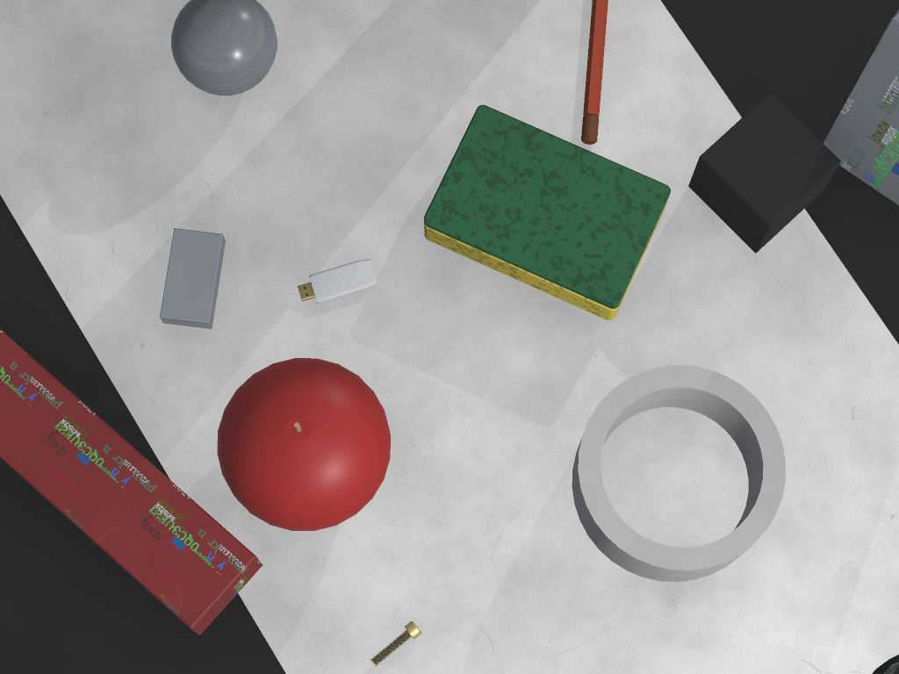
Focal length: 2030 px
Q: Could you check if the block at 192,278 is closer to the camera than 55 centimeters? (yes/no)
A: no
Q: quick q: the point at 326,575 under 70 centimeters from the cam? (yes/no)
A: no
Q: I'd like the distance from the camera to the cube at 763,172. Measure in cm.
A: about 97.8 centimeters
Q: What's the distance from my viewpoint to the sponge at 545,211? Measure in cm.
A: about 99.3 centimeters
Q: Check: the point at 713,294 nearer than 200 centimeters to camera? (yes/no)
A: yes
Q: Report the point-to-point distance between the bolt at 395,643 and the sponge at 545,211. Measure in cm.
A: about 22.2 centimeters
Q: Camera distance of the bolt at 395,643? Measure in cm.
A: about 96.9 centimeters
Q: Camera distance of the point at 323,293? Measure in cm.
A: about 100.9 centimeters
